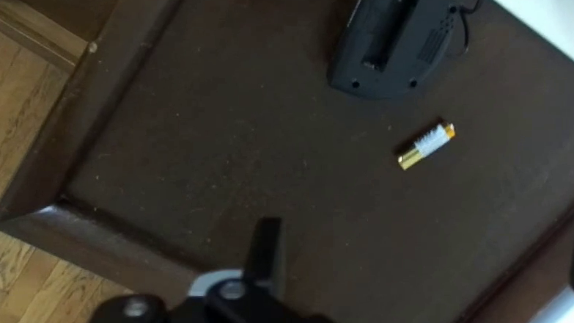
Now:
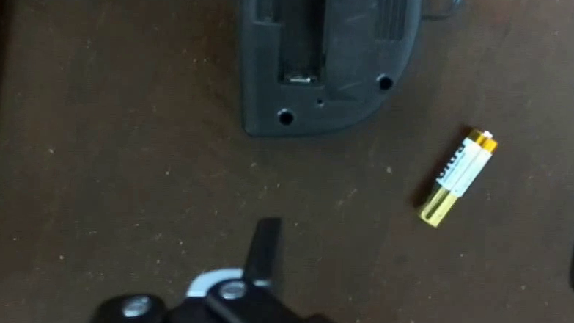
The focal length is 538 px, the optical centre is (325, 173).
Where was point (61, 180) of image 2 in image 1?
[197, 69]
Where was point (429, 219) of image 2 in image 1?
[402, 164]
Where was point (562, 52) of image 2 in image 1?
[509, 95]
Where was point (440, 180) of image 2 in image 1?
[416, 143]
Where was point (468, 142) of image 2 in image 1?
[439, 127]
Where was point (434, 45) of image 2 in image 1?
[441, 66]
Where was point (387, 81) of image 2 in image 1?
[414, 83]
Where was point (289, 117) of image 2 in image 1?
[357, 84]
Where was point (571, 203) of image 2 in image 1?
[481, 182]
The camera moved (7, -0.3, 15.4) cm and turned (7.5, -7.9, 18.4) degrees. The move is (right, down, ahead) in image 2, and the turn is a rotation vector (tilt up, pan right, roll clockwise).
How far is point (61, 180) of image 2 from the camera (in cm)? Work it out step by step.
Match in image 1: (197, 69)
Lens distortion: small
With the camera's turn undone = (197, 69) rotated by (-7.5, 7.9, -18.4) degrees = (259, 173)
Disparity in x = 259 − 61 = 198 px
Pixels from centre = 259 − 325 = -66 px
Depth = (focal length × move right − pixels from centre × move ahead) / disparity = (538 × 7 − (-66) × 15.4) / 198 = (3766 − (-1016.4)) / 198 = 4782.4 / 198 = 24.2 cm
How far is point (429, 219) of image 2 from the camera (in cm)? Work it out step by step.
Match in image 1: (402, 164)
Lens distortion: small
With the camera's turn undone = (402, 164) rotated by (-7.5, 7.9, -18.4) degrees = (483, 197)
Disparity in x = 483 − 429 = 54 px
Pixels from centre = 483 − 325 = 158 px
Depth = (focal length × move right − pixels from centre × move ahead) / disparity = (538 × 7 − 158 × 15.4) / 54 = (3766 − 2433.2) / 54 = 1332.8 / 54 = 24.7 cm
